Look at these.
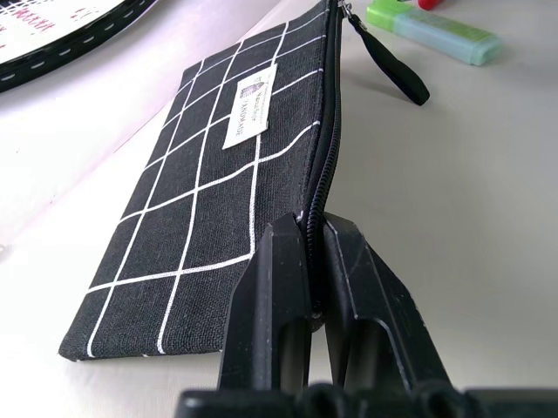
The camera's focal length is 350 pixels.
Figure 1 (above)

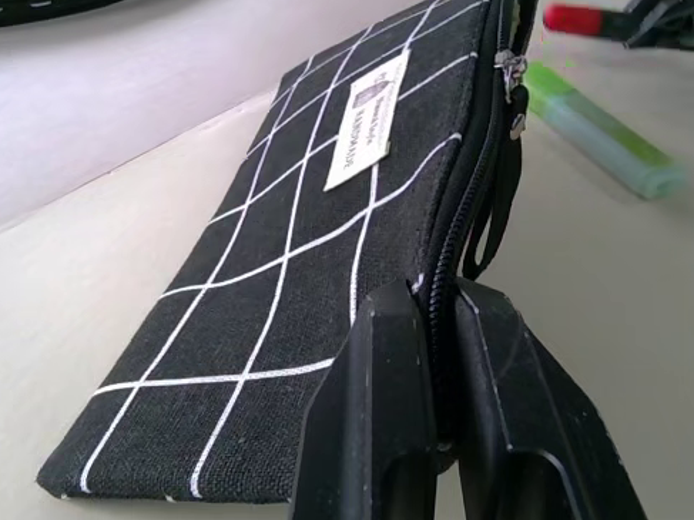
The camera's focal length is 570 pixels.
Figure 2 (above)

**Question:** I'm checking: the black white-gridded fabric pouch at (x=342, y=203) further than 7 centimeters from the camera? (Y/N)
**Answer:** Y

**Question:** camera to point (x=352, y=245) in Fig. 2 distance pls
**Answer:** About 13.8 centimeters from the camera.

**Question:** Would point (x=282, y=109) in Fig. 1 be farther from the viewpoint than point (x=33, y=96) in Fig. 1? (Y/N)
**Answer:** N

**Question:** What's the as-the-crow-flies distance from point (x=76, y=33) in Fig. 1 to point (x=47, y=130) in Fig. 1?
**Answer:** Looks like 11.6 centimeters.

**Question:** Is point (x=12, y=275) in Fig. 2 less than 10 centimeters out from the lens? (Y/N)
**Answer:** N

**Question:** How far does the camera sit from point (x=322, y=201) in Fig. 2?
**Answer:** Its depth is about 16.7 centimeters.

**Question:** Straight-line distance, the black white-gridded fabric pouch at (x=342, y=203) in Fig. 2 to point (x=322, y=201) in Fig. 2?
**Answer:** ~1.2 centimeters

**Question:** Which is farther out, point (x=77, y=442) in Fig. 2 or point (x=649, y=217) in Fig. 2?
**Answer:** Farther: point (x=649, y=217) in Fig. 2

